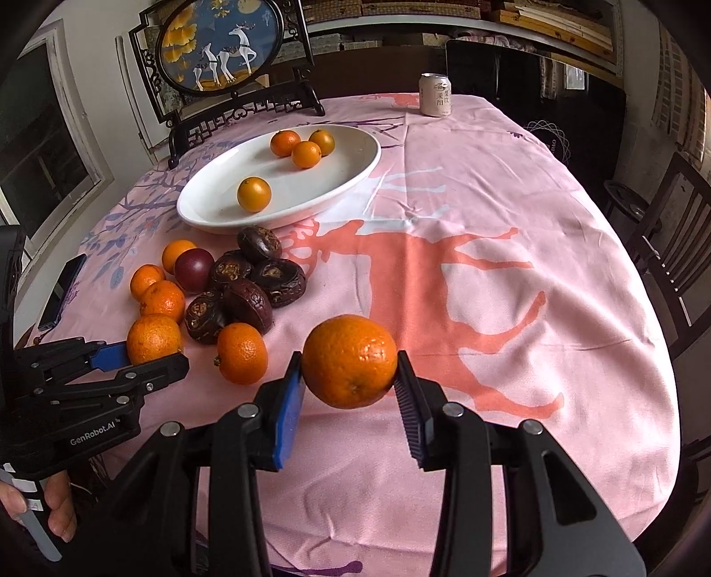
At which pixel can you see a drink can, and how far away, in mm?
(436, 95), 410 mm

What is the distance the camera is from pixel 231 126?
59.1cm

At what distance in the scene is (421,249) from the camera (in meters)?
0.212

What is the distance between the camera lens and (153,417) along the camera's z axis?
14.1 cm

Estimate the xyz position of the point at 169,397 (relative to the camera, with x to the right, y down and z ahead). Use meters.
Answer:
(-0.131, 0.078, 0.154)

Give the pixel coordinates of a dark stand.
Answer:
(221,45)

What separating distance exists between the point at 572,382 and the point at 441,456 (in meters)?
0.129

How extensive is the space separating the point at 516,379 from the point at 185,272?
25.2cm

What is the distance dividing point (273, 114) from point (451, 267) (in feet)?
2.192

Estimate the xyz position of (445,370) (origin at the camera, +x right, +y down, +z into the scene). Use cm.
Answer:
(5.5, 4.7, 14.9)

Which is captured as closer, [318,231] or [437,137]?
[318,231]

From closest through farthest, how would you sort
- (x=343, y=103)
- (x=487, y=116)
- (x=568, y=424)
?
1. (x=568, y=424)
2. (x=487, y=116)
3. (x=343, y=103)

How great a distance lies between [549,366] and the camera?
0.133m

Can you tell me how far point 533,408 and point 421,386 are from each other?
92mm

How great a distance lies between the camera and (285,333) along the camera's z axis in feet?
0.597

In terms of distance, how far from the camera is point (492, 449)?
62 mm

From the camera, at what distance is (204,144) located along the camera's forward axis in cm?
54.1

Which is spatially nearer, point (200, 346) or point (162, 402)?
point (162, 402)

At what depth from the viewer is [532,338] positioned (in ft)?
0.487

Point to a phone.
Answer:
(61, 291)
